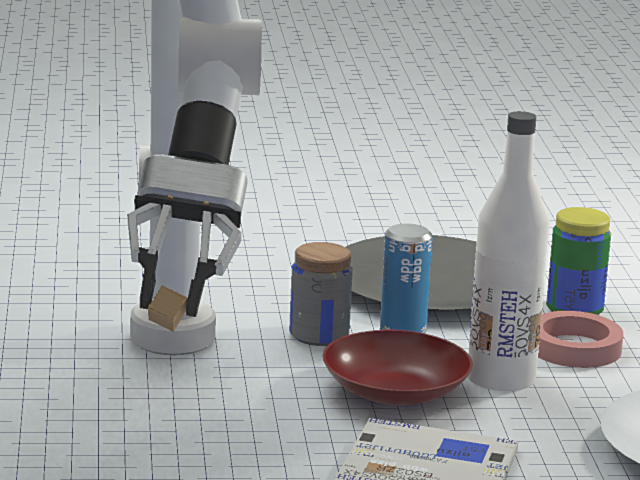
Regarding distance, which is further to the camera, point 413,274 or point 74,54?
point 74,54

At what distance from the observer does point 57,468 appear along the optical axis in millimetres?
2037

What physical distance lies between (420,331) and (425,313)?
0.02 metres

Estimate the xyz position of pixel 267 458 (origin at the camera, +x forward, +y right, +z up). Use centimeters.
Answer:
(207.7, -5.3, -21.9)

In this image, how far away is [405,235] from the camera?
2307 mm

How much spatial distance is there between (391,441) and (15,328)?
1.642 feet

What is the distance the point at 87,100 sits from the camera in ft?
10.46

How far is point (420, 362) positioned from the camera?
2285 mm

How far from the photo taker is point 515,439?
2.14 metres

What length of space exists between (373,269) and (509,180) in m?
0.40

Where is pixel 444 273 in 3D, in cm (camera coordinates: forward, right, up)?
(256.0, 15.4, -4.1)

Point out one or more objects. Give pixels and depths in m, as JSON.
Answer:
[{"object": "can", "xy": [406, 278], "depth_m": 2.315}]

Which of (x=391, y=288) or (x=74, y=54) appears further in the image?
(x=74, y=54)

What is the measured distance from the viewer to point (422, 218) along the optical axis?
275.4 cm

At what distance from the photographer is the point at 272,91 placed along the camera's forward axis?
10.741ft

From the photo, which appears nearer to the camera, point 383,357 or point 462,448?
point 462,448

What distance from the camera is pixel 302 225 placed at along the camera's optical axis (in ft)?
8.89

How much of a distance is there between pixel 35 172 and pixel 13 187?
0.226ft
